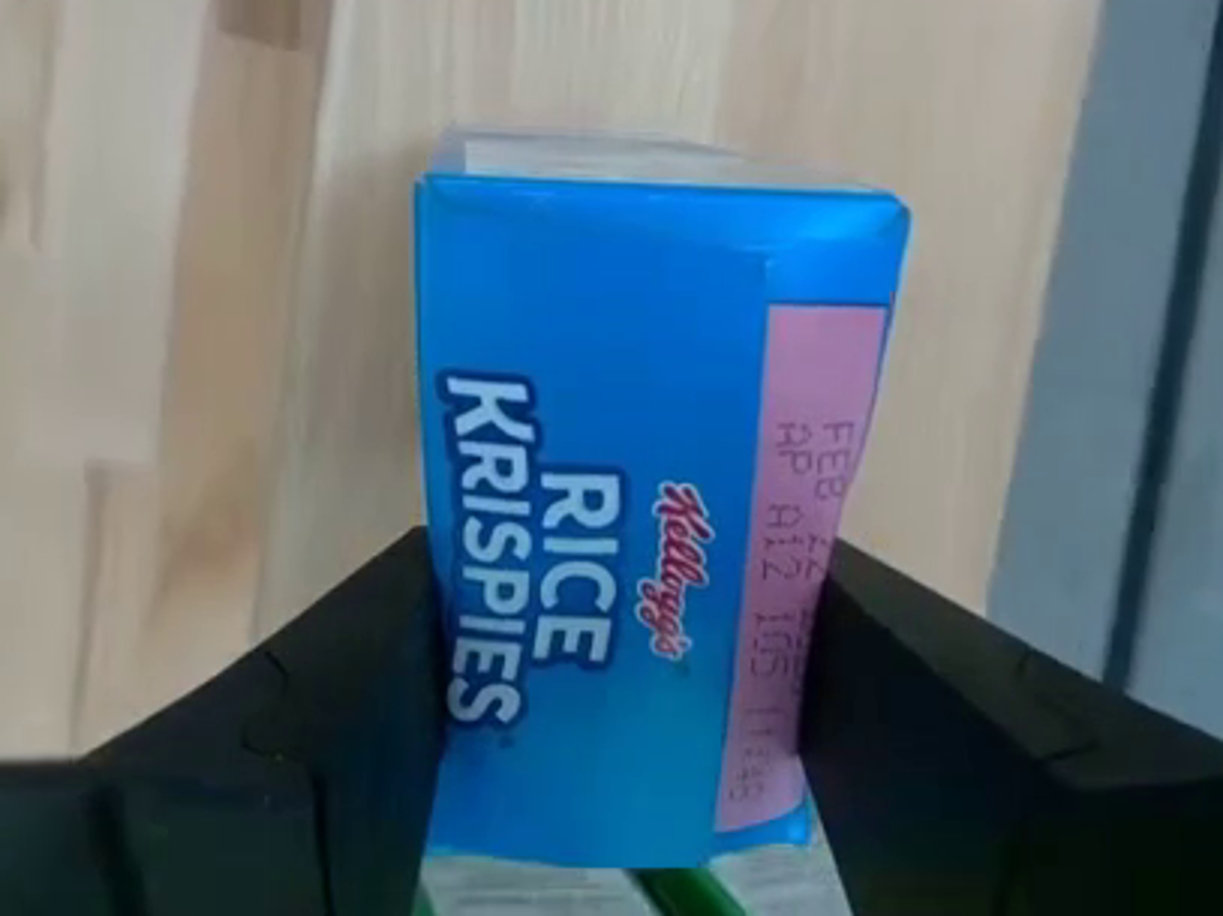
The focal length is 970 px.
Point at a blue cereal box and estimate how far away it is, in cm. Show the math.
Location: (638, 566)
Opposite edges: (425, 495), (839, 512)
Apparent size = √((839 − 425)² + (512 − 495)²) = 414 px
Actual size ≈ 3.9 cm
Distance from the camera = focal length × actual size ÷ apparent size = 970 × 3.9 ÷ 414 = 9.1 cm
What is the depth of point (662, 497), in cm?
8.8
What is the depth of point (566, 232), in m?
0.083
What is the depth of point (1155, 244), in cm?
157.1
